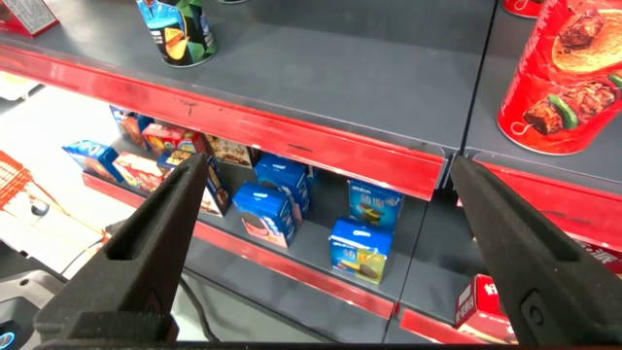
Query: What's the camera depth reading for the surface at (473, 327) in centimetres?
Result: 50
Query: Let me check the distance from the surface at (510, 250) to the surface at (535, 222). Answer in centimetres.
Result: 1
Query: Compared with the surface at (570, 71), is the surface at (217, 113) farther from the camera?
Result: Yes
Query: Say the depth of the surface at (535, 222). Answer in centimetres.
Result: 9
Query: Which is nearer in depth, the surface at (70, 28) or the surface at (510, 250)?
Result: surface at (510, 250)
